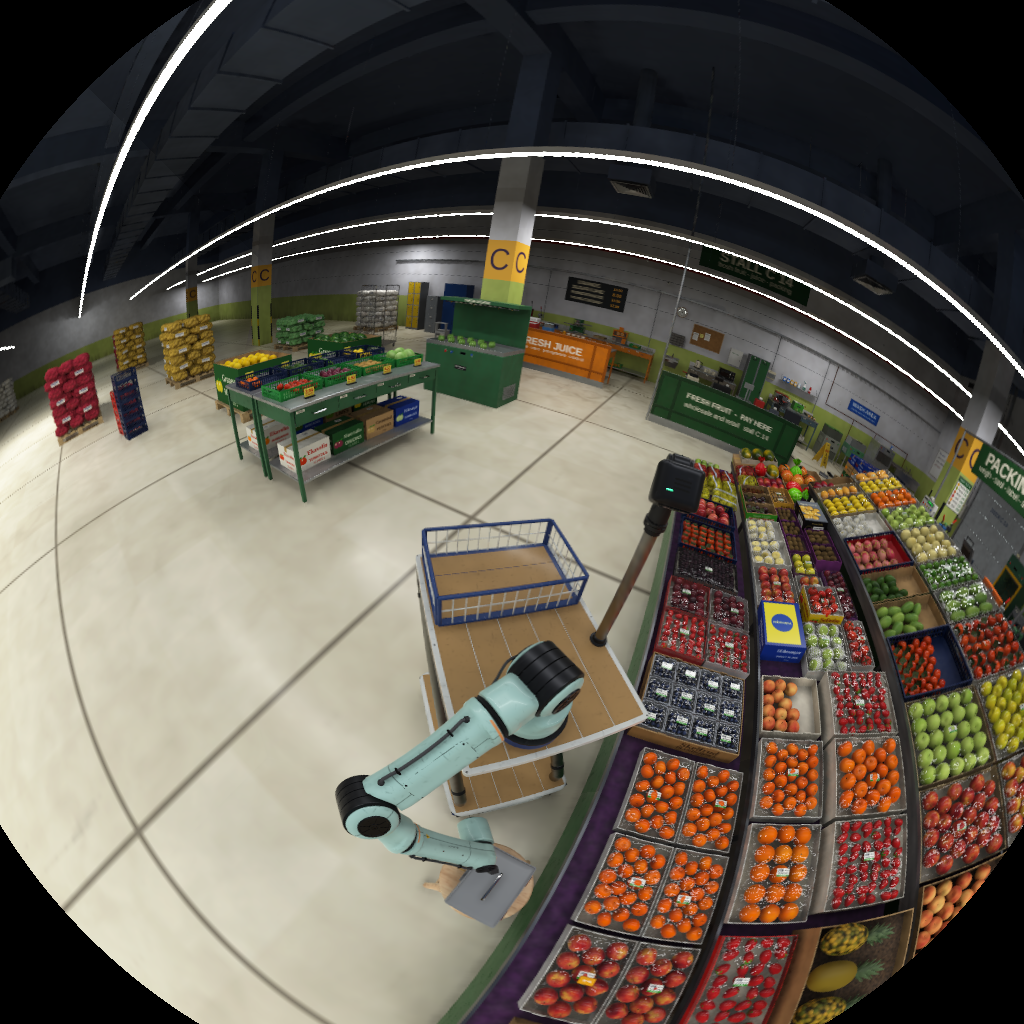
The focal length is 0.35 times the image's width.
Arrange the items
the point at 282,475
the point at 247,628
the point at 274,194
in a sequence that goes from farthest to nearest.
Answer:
the point at 274,194 → the point at 282,475 → the point at 247,628

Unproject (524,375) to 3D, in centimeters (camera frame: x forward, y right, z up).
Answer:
(729.6, 26.5, 289.3)

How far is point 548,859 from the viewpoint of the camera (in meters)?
1.03

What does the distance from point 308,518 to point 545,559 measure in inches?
89.56

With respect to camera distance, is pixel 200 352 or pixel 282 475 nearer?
pixel 282 475

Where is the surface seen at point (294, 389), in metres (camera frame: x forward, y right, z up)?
(2.434, -1.750, 0.986)

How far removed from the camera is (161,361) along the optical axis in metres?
7.51

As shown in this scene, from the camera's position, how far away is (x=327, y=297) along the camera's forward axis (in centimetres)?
1316.4

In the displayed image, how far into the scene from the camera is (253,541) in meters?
2.28

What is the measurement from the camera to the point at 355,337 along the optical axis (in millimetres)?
5483

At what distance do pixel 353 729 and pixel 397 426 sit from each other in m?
3.16

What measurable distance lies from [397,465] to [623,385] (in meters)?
6.65

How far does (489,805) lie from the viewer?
1131 millimetres

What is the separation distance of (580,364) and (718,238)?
5701mm

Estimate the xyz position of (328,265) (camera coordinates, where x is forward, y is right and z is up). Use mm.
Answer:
(12285, -8341, 11205)

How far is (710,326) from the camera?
7.91m

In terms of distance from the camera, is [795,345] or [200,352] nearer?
[200,352]

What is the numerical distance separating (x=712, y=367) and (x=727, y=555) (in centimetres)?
858.6

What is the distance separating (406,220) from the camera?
32.582 ft

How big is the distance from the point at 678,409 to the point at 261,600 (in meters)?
6.38

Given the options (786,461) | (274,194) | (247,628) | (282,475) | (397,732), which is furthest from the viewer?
(274,194)

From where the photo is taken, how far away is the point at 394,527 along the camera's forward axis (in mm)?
2704

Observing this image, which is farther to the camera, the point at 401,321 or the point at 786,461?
the point at 401,321
